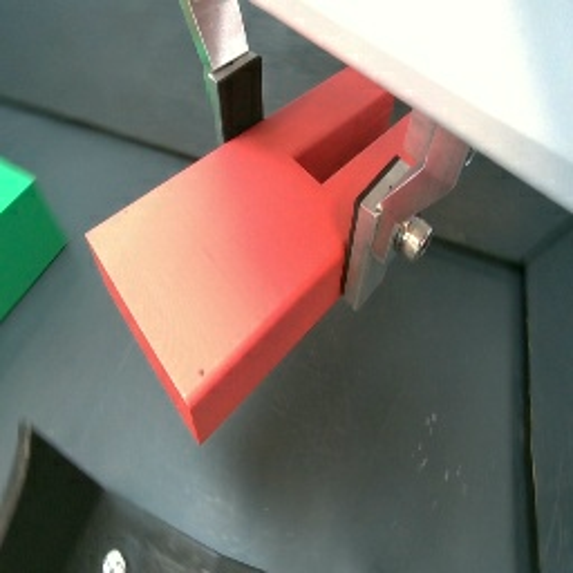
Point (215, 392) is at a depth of 10.3 centimeters.
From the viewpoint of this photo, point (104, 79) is 33.9 centimeters away.
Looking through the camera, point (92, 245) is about 12.3 centimeters away.
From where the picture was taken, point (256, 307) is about 11.2 centimeters away.
